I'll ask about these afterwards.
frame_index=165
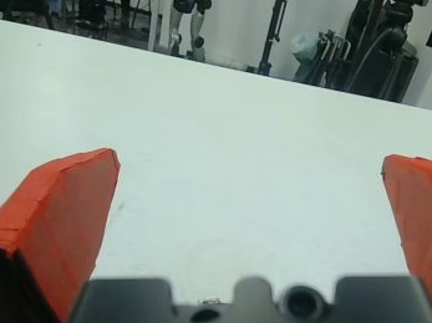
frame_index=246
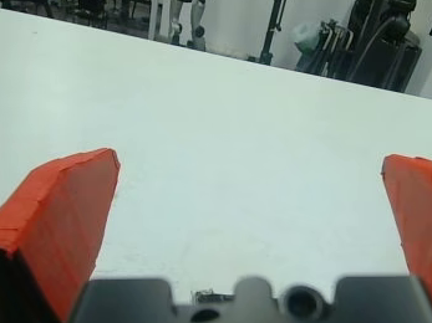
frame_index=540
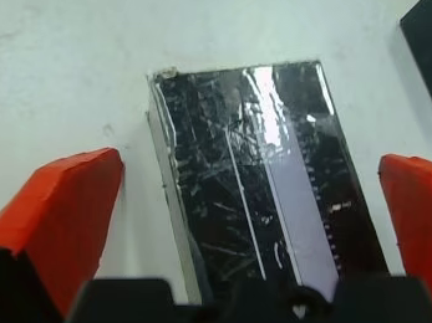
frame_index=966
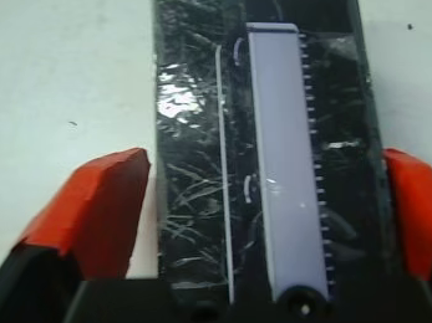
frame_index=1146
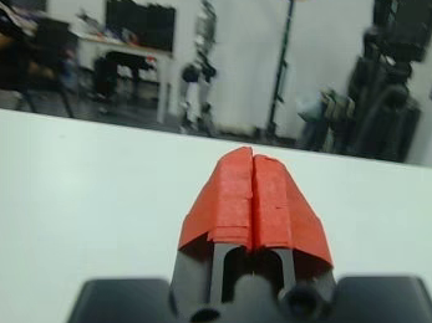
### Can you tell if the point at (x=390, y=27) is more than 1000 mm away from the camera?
Yes

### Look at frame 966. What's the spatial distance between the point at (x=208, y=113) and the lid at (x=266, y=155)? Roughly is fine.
21 mm

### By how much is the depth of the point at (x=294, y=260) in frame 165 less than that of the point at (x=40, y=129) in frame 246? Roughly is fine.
88 mm

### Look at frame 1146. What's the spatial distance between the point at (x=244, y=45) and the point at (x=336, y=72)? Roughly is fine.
664 mm

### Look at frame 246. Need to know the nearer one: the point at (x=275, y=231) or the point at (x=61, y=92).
The point at (x=275, y=231)

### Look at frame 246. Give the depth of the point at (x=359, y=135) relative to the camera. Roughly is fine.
546 mm

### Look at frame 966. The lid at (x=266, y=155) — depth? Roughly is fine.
99 mm

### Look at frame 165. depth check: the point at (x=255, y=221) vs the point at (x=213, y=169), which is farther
The point at (x=213, y=169)

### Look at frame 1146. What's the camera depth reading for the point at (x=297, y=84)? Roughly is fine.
2640 mm

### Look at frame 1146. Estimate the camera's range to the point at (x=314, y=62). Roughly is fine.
2594 mm

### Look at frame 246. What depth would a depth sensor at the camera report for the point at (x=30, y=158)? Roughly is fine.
331 mm

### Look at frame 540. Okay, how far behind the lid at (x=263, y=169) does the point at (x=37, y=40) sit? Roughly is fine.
46 mm

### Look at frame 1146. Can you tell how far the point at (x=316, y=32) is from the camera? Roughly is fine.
2542 mm

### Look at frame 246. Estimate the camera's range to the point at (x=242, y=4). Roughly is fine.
2489 mm

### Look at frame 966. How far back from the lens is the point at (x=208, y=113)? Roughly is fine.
108 mm

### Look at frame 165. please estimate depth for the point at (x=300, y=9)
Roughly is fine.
2472 mm

